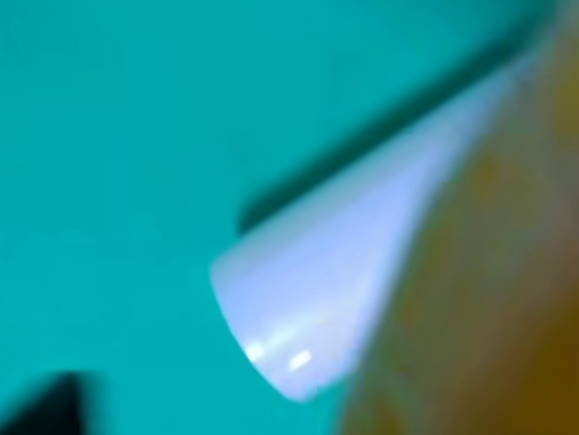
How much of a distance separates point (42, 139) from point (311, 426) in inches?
5.15

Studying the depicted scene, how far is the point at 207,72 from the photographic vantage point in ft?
0.91

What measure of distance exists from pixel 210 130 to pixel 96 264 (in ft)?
0.20

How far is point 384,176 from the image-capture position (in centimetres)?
24.9

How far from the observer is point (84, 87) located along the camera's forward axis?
11.12 inches

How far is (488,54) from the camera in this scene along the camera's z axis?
0.27 meters

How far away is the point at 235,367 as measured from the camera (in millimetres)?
307

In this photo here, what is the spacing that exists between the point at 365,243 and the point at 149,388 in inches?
4.21

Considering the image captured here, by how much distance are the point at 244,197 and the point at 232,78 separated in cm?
3.8

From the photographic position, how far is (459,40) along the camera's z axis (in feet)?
0.88

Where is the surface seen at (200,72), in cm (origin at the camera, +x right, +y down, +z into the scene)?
(-2.7, -4.5, 27.8)

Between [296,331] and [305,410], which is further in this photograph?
[305,410]

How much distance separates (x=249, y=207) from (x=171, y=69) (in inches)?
1.96

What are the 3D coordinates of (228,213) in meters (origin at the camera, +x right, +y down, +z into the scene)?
(-0.020, -0.001, 0.291)

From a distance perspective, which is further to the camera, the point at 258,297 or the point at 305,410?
the point at 305,410

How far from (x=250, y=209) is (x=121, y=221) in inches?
1.67

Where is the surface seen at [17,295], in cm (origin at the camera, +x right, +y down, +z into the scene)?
(-9.0, 2.6, 30.6)

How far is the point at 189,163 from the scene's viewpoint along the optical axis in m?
0.29

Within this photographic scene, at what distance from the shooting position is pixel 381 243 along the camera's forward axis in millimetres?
247

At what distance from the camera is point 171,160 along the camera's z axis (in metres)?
0.29
